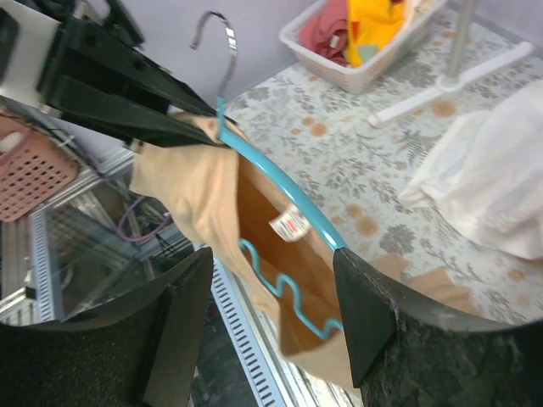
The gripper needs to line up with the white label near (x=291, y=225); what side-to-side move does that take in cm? Right 1.4 centimeters
